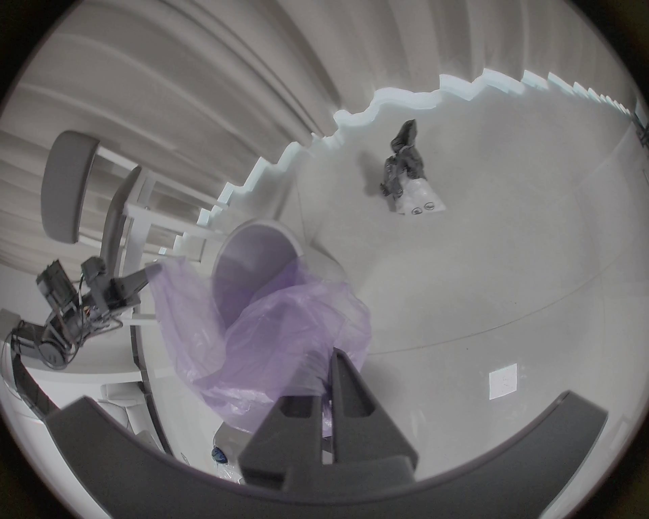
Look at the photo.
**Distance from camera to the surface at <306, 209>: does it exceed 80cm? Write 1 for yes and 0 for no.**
0

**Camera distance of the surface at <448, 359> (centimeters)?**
29.4cm

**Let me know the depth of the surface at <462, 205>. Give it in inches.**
13.0in

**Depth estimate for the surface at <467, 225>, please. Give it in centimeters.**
32.0cm

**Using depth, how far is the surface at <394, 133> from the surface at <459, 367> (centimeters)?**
63.7cm

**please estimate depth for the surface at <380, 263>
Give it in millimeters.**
402mm

